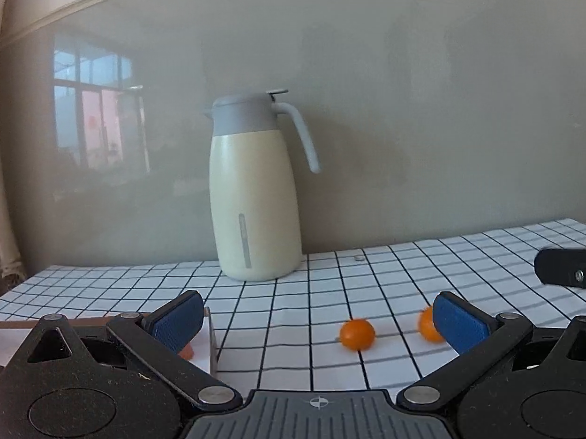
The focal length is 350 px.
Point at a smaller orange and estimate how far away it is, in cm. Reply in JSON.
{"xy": [357, 333], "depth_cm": 32.0}
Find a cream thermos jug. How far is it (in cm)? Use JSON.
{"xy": [253, 191], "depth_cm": 48.4}
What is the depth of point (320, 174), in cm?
60.8
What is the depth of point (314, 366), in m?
0.309
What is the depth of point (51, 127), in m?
0.566
